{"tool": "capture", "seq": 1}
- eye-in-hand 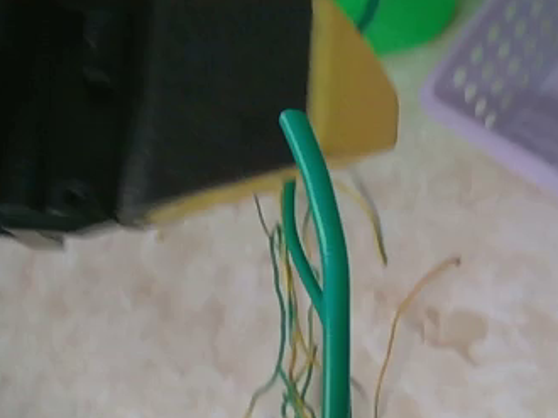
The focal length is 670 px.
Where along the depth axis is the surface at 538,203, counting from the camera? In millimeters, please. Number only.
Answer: 363
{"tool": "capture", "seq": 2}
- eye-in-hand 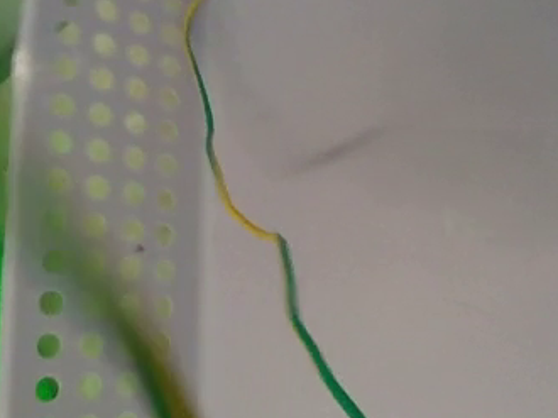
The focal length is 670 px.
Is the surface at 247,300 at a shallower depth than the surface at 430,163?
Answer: no
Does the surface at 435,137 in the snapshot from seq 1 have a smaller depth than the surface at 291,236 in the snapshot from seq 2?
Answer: no
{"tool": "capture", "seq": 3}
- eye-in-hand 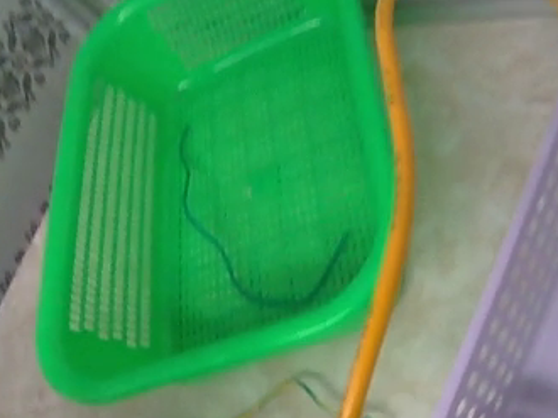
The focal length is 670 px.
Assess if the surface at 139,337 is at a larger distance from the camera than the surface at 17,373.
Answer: no
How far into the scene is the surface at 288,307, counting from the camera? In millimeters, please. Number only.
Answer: 482
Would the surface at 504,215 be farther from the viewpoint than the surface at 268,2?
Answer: no
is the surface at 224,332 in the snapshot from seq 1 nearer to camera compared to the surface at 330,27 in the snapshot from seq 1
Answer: no
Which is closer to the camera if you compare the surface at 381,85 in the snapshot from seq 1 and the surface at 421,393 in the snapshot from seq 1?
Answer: surface at 381,85 in the snapshot from seq 1
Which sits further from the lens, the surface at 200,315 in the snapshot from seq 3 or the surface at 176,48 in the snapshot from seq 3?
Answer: surface at 176,48 in the snapshot from seq 3
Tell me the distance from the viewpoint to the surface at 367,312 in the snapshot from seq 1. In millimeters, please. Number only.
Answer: 400
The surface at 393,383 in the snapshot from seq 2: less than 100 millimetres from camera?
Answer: no
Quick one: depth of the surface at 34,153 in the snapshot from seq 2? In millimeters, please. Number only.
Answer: 242
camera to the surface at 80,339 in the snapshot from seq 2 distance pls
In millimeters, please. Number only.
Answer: 242
